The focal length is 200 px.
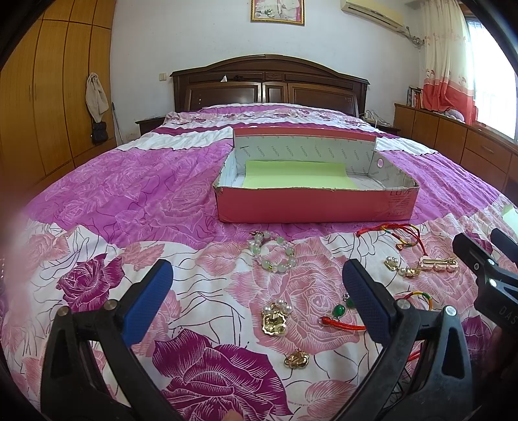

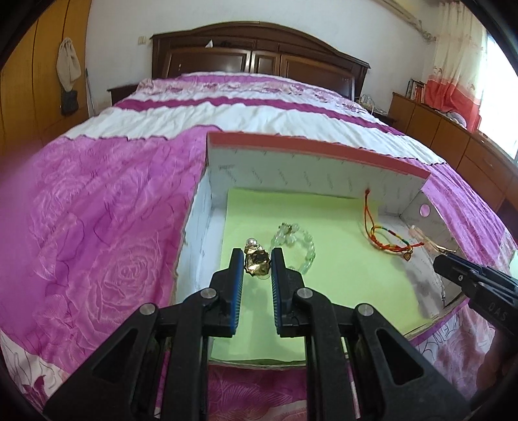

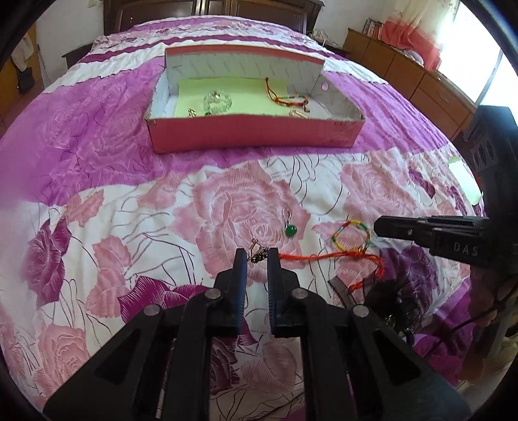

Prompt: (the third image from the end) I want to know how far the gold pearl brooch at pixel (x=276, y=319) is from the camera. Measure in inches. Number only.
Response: 5.1

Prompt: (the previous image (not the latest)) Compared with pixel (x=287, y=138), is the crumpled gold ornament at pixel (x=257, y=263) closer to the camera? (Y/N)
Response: Y

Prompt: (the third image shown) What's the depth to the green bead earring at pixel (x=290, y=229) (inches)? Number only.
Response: 6.8

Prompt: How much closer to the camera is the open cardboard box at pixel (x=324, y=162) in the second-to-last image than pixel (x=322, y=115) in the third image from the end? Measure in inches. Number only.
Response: 43.6

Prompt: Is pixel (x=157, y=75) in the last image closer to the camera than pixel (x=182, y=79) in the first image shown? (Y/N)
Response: Y

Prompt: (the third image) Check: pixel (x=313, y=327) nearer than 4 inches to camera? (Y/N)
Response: Y

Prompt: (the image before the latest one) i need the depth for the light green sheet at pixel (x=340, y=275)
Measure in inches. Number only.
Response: 6.4

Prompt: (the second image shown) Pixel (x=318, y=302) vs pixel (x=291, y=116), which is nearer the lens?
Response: pixel (x=318, y=302)

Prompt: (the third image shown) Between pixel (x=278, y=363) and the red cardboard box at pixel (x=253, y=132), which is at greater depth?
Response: red cardboard box at pixel (x=253, y=132)

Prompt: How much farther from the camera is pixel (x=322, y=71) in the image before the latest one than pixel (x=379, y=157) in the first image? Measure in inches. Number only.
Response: 42.8

